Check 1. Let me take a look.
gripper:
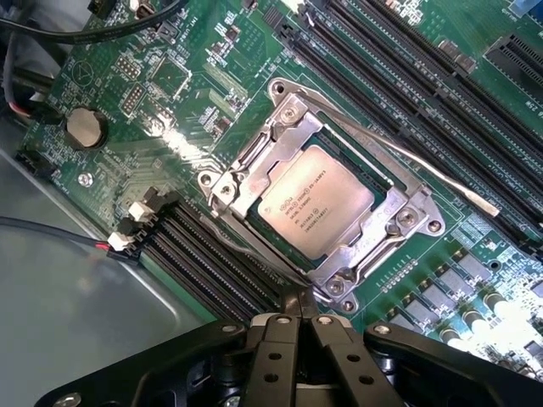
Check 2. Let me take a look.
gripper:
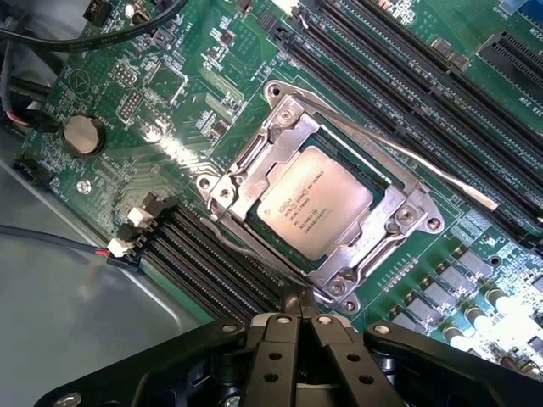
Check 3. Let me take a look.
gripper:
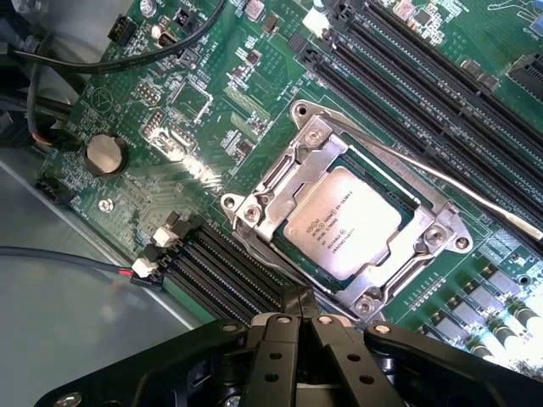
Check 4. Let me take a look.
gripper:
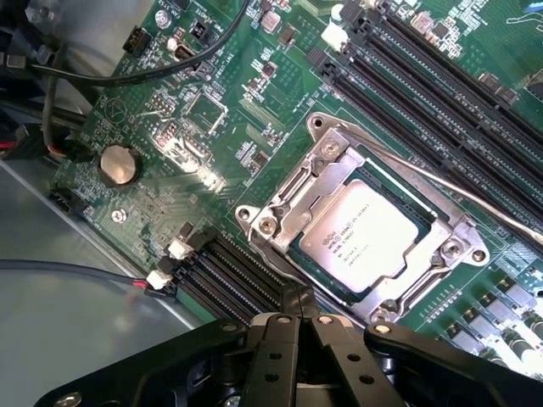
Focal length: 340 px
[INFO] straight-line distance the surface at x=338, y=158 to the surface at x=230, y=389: 10.0 cm
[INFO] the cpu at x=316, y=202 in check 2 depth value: 15.2 cm
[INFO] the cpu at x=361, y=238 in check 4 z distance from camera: 15.1 cm
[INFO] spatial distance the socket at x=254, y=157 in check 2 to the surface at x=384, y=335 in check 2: 9.3 cm
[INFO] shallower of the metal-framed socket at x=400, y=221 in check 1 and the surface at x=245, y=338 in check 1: The surface at x=245, y=338 in check 1
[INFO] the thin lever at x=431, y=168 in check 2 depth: 14.4 cm
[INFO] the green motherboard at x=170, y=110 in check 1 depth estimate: 16.5 cm
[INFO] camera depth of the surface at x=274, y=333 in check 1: 10.1 cm
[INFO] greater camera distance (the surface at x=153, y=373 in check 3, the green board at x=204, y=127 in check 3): The green board at x=204, y=127 in check 3
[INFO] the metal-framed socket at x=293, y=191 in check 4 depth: 15.4 cm
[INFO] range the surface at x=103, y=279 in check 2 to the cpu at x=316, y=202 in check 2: 11.2 cm
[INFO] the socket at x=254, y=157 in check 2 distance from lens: 15.5 cm
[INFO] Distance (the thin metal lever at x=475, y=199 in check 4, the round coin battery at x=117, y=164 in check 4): 16.2 cm
